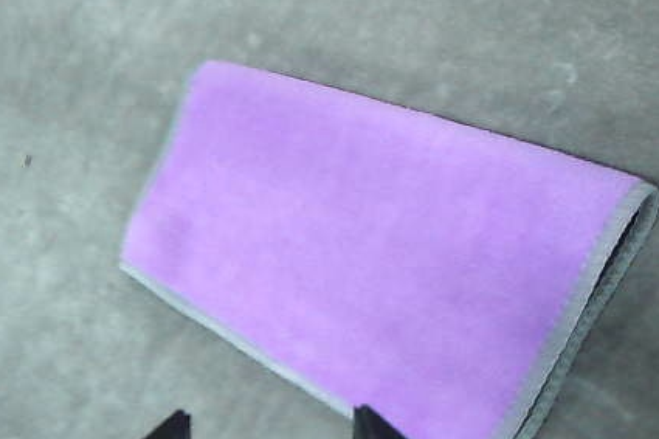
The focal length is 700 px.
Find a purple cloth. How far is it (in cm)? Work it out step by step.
Location: (405, 259)
Edges: (291, 378), (440, 118)
Apparent span = √((440 - 291)² + (378 - 118)²) = 300 px
True span ≈ 12.7 cm
Distance = focal length · true span / apparent span = 700 · 12.7 / 300 = 29.6 cm
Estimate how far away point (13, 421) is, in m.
0.39
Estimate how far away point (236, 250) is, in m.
0.34
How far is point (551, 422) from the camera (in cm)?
24.6
